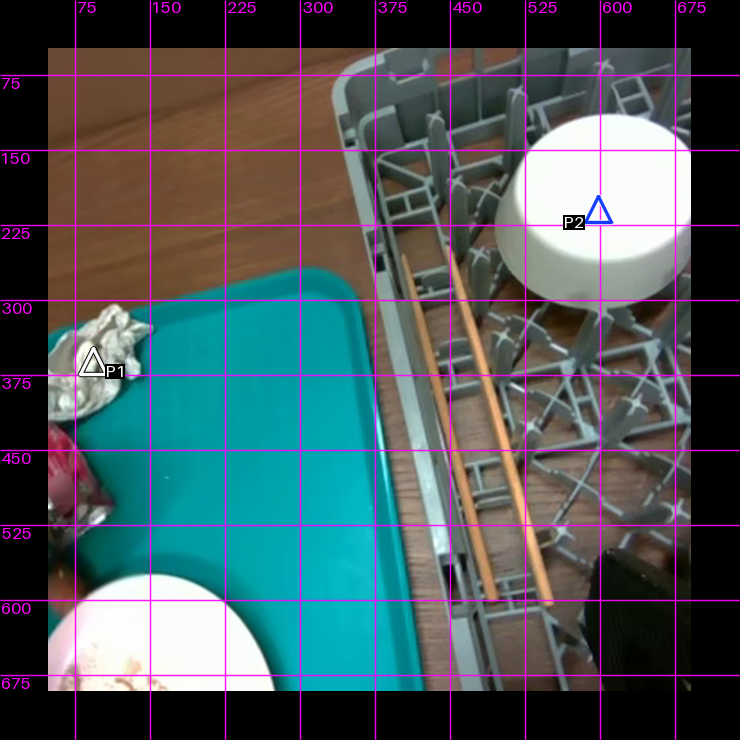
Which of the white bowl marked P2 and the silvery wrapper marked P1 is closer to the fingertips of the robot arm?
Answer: white bowl
